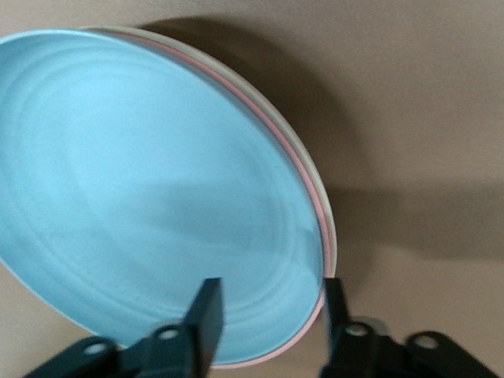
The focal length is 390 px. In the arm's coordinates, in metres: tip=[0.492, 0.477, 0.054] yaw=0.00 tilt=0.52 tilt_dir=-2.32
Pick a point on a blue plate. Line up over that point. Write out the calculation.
Blue plate: at (131, 183)
Spot straight below the gripper: (293, 258)
Error right in the image: about -0.090 m
Error up in the image: about 0.022 m
Image right, in the arm's axes = (cos(yaw), sin(yaw)) = (cos(0.00), sin(0.00)) = (1.000, 0.000)
Image up, in the arm's axes = (-sin(yaw), cos(yaw)) = (0.000, 1.000)
Move = error right * image right + error up * image up = -0.090 * (1.000, 0.000) + 0.022 * (0.000, 1.000) = (-0.090, 0.022) m
New position = tip + move = (0.492, 0.477) + (-0.090, 0.022) = (0.402, 0.499) m
Length of the move = sqrt((-0.090)^2 + 0.022^2) = 0.093 m
Lined up already (within 0.02 m)? 0.093 >= 0.02, so no
